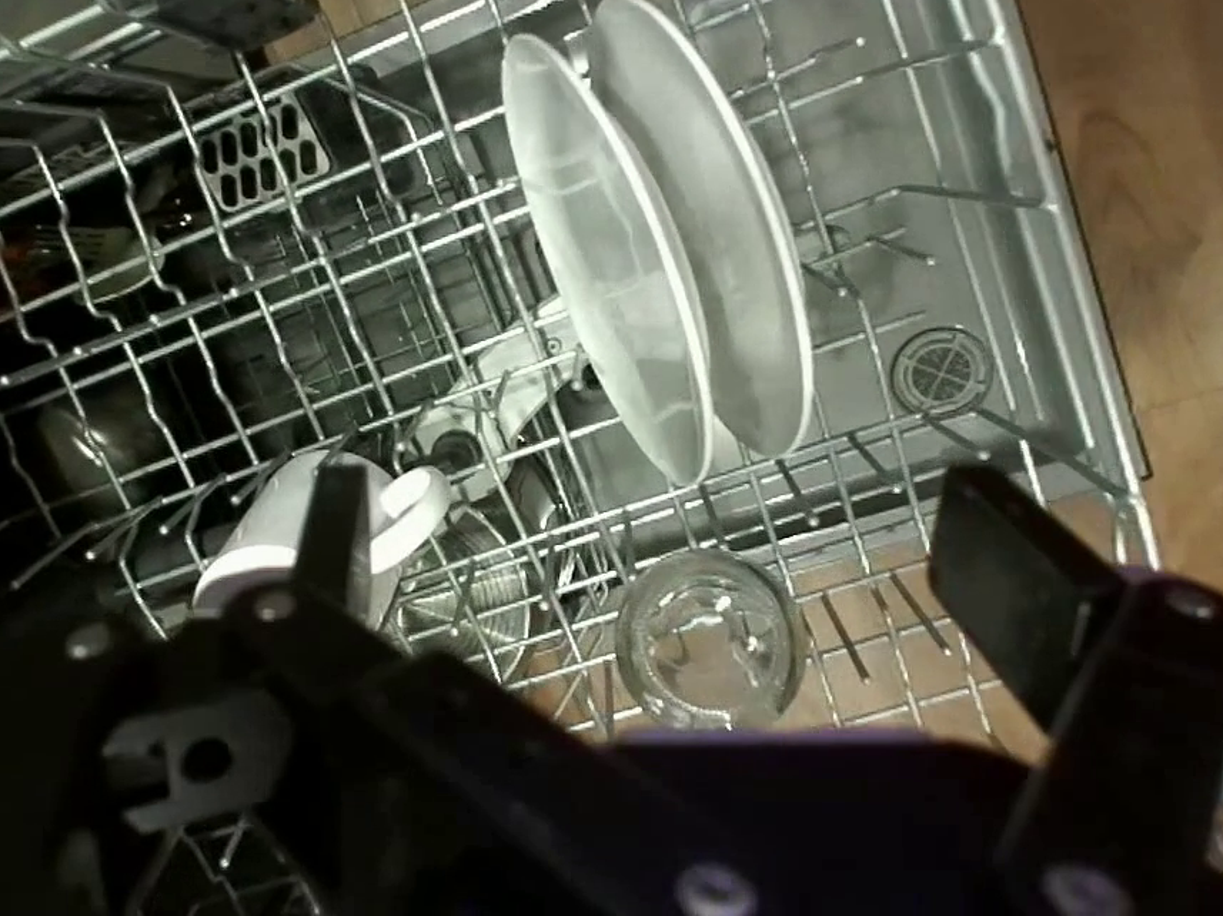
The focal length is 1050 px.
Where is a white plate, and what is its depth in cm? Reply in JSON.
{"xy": [637, 343], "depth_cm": 48.9}
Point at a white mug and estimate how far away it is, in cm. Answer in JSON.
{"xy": [408, 500], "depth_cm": 50.4}
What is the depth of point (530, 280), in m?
0.579
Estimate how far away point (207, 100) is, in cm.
59.4
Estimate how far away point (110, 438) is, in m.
0.599
